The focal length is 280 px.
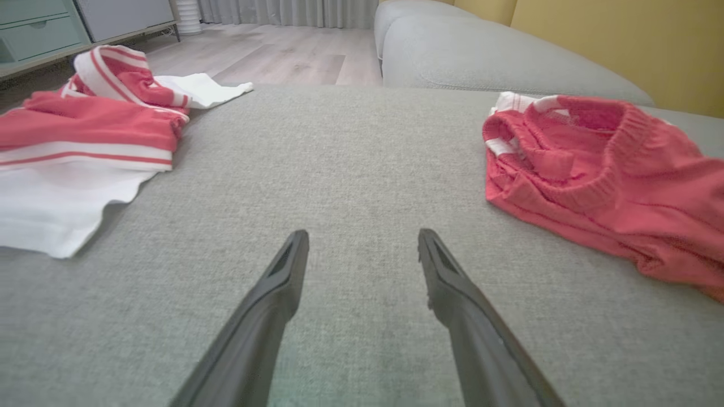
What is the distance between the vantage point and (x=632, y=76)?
0.675m

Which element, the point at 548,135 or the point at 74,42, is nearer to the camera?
the point at 548,135

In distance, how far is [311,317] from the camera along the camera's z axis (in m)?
0.133

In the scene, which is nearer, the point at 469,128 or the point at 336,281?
the point at 336,281

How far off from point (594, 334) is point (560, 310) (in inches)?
0.69

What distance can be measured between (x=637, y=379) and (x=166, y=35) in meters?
3.508

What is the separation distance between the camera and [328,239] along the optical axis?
16.3cm

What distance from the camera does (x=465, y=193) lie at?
0.192 metres

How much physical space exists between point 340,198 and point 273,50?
2440 mm

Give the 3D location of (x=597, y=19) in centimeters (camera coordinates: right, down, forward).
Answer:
(71.1, -59.7, 79.4)

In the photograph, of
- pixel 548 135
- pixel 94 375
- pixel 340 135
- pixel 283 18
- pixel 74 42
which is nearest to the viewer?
pixel 94 375

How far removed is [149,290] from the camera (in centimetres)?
13.9

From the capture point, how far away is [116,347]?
121 mm

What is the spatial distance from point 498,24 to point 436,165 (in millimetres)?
1288

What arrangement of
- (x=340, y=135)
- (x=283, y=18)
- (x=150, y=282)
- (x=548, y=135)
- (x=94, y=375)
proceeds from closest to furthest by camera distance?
(x=94, y=375)
(x=150, y=282)
(x=548, y=135)
(x=340, y=135)
(x=283, y=18)

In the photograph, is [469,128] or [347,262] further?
[469,128]

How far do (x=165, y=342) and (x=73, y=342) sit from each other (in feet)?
0.149

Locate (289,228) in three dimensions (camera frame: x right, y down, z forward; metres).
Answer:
(-0.044, 0.008, 0.168)

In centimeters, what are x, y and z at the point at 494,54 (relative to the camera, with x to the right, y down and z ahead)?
(30.7, -37.7, 63.5)

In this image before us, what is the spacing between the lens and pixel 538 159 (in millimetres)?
172

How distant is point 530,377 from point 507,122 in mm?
192

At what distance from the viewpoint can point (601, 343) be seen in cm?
12.7

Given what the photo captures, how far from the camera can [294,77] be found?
163.2cm
